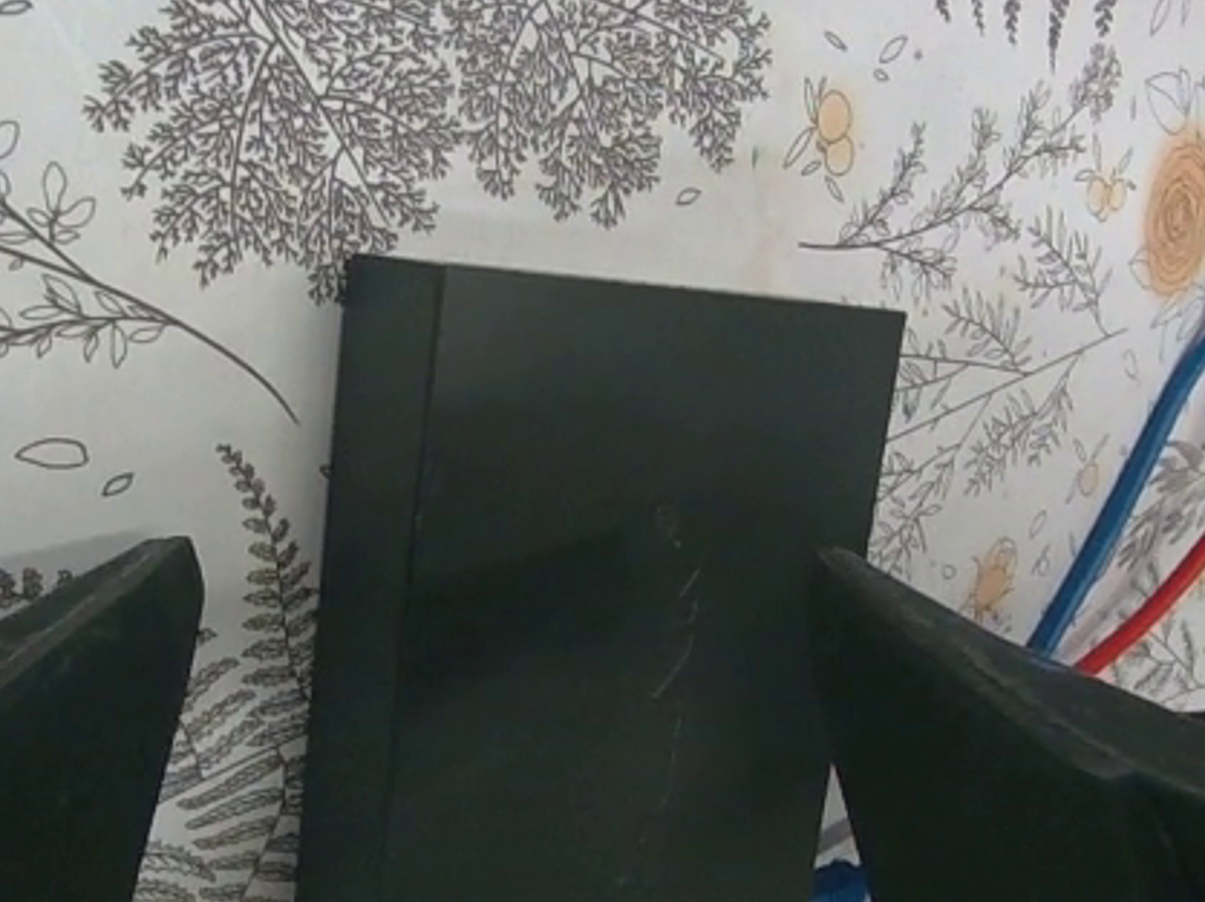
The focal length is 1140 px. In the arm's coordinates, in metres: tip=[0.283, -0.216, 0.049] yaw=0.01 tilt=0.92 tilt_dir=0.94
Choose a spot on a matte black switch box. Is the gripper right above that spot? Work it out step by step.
Matte black switch box: at (592, 479)
Going straight down, the gripper lands at: (478, 562)
Offset right in the picture ≈ 0.020 m
Offset up in the picture ≈ 0.009 m
Picture right, in the arm's axes = (cos(yaw), sin(yaw)) = (cos(0.01), sin(0.01)) = (1.000, 0.010)
Picture up, in the arm's axes = (-sin(yaw), cos(yaw)) = (-0.010, 1.000)
Move = offset right × picture right + offset up × picture up = 0.020 × (1.000, 0.010) + 0.009 × (-0.010, 1.000) = (0.020, 0.009) m
New position = tip + move = (0.283, -0.216) + (0.020, 0.009) = (0.303, -0.207) m
Length of the move = √(0.020² + 0.009²) = 0.022 m
Lined up (within 0.02 m)? 0.022 ≥ 0.02, so no
